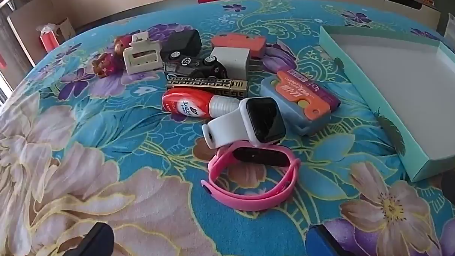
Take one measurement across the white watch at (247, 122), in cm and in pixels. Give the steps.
Real span ≈ 5.8 cm
Edges: (203, 133), (281, 115)
Span in the image = √((281 - 203)² + (133 - 115)²) = 80 px
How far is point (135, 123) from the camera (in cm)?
21.8
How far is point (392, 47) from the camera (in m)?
0.253
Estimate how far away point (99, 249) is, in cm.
8.8
